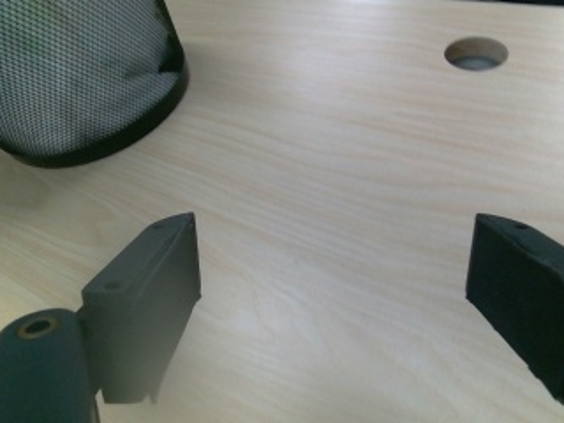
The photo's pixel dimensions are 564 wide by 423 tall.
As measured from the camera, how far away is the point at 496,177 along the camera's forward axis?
0.788ft

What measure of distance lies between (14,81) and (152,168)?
0.357 feet

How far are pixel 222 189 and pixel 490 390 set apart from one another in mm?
202

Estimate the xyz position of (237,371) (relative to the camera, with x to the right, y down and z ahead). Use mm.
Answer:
(-23, 84, 202)

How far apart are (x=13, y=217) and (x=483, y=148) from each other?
0.357 m

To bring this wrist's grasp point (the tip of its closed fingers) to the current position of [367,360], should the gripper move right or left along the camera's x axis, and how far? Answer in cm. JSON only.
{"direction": "right", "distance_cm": 2.9}

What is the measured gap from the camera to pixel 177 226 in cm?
9.2

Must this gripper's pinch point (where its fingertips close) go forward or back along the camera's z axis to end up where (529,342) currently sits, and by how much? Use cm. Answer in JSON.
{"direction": "back", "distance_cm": 3.6}

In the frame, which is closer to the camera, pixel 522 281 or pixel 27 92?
pixel 522 281

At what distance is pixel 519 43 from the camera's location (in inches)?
12.40

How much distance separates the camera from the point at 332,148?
0.284m

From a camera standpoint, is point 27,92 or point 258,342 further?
point 27,92

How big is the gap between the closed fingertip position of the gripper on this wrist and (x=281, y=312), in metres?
0.117

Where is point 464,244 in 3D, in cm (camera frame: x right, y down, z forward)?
(10.6, 1.9, 21.8)

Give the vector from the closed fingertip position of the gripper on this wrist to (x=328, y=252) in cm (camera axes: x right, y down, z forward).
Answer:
(1.5, 1.9, 12.0)

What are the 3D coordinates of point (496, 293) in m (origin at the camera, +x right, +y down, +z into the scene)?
(0.049, 0.019, 0.086)

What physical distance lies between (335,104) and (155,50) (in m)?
0.175

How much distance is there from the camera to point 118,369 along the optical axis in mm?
70

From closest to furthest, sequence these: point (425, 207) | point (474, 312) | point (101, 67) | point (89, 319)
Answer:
point (89, 319), point (474, 312), point (425, 207), point (101, 67)

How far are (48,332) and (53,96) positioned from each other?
0.288 m

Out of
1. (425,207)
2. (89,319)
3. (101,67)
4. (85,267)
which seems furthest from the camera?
(101,67)

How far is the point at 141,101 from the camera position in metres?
0.336

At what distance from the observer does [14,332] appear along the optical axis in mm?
62

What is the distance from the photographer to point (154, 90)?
0.345 metres

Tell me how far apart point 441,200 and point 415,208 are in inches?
0.71

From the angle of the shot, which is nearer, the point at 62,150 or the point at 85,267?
the point at 85,267

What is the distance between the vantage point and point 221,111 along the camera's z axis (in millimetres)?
337
